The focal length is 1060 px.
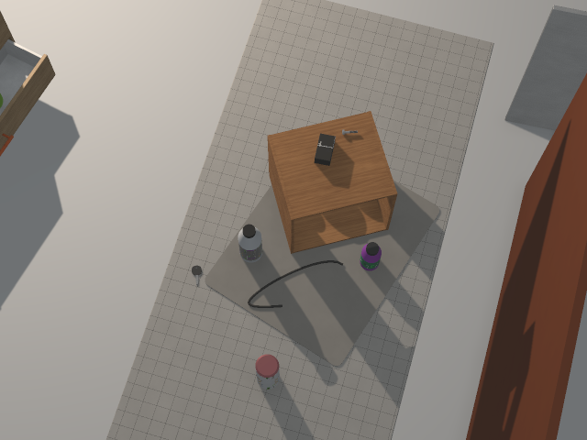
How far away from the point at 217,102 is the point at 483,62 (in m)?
1.16

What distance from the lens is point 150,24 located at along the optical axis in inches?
147.49

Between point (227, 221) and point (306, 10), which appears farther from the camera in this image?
point (306, 10)

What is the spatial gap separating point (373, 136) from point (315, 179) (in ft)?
0.56

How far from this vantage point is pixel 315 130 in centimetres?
242.9

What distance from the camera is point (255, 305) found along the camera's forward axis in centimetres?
251.6

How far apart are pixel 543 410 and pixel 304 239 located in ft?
2.46

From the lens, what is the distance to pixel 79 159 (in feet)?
11.68

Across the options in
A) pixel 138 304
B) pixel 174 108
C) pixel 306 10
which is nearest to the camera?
pixel 306 10

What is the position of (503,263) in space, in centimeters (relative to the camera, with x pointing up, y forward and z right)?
(-14.1, 343.6, 68.0)

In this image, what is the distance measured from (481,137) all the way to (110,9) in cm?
138.0

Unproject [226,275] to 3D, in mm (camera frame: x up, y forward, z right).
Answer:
(-134, 2549, -162)

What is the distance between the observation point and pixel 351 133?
2.43 metres

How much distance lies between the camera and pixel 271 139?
2419 mm

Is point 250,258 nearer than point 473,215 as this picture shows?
Yes

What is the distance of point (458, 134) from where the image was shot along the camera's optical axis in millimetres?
2687

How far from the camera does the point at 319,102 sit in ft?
8.92

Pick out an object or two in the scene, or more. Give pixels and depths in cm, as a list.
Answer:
- bottle [250, 244]: 245.3 cm
